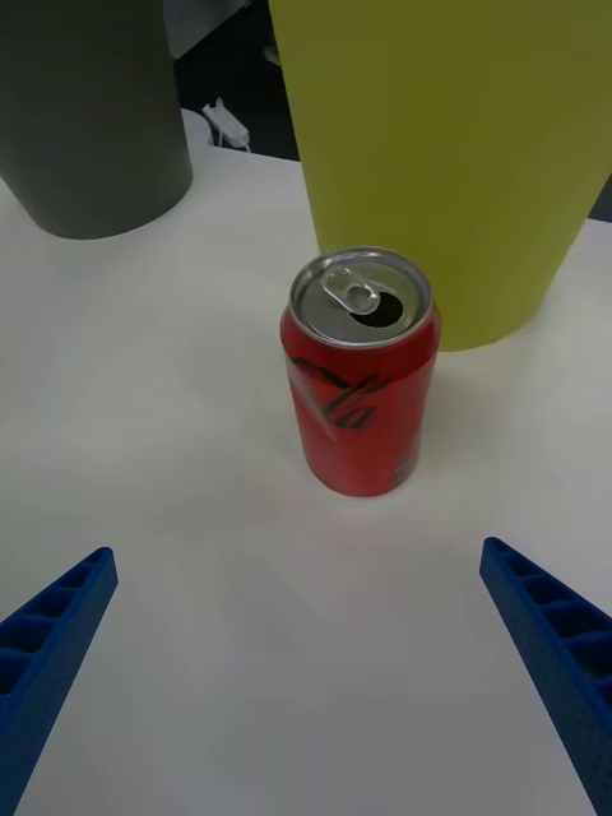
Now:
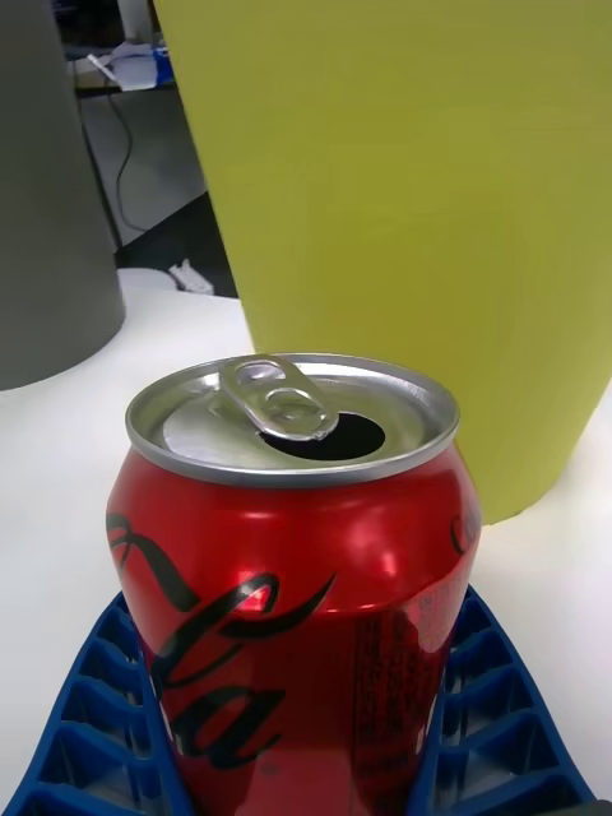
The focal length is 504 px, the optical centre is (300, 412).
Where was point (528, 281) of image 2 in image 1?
[499, 172]
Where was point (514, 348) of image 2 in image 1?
[490, 217]
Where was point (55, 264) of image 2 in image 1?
[141, 130]
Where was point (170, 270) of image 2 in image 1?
[203, 111]
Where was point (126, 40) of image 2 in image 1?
out of view
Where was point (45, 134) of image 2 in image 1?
[131, 7]
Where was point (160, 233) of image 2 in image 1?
[189, 66]
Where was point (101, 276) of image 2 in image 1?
[174, 138]
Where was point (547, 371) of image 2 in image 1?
[514, 233]
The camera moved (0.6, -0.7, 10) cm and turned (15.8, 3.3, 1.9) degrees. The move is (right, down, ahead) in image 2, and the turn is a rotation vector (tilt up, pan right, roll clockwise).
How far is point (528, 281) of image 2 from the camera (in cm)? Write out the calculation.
In image 1: (499, 172)
Lens distortion: small
Without the rotation = (499, 172) rotated by (-15.8, -3.3, -1.9) degrees = (446, 324)
Parallax in x = 446 - 528 = -82 px
Pixels from centre = 446 - 300 = 146 px
Depth = (focal length * move right - pixels from centre * move ahead) / parallax = (504 * 0.6 - 146 * 10) / (-82) = (302.4 - 1460) / (-82) = -1157.6 / (-82) = 14.1 cm
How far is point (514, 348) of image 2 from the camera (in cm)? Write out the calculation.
In image 1: (490, 217)
Lens distortion: small
Without the rotation = (490, 217) rotated by (-15.8, -3.3, -1.9) degrees = (443, 362)
Parallax in x = 443 - 514 = -71 px
Pixels from centre = 443 - 300 = 143 px
Depth = (focal length * move right - pixels from centre * move ahead) / parallax = (504 * 0.6 - 143 * 10) / (-71) = (302.4 - 1430) / (-71) = -1127.6 / (-71) = 15.9 cm
